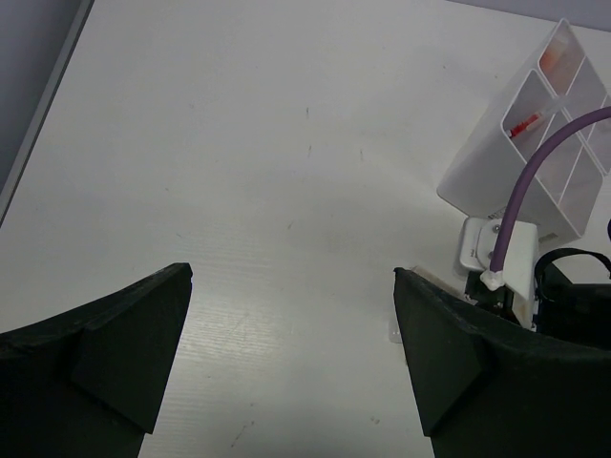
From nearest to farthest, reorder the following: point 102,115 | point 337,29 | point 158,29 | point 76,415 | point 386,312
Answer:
point 76,415 < point 386,312 < point 102,115 < point 158,29 < point 337,29

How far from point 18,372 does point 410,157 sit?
463 mm

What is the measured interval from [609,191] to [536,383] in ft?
1.922

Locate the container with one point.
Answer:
(535, 143)

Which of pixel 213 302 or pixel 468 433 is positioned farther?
pixel 213 302

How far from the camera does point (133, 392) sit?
0.337 ft

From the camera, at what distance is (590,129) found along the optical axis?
1.338 ft

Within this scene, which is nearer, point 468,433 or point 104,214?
point 468,433

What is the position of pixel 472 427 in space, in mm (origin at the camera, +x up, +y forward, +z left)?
(-42, 80, -36)

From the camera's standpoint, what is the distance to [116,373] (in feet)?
0.308

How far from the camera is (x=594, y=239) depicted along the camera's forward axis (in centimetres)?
46.7

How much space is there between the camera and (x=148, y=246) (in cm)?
38.4

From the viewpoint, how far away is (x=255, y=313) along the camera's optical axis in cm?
37.5

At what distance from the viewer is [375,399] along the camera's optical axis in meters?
0.361

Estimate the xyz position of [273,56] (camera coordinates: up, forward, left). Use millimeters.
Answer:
(235, 499, 43)

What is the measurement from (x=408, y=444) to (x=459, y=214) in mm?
260

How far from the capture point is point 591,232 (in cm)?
47.1

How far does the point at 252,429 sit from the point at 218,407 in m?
0.037
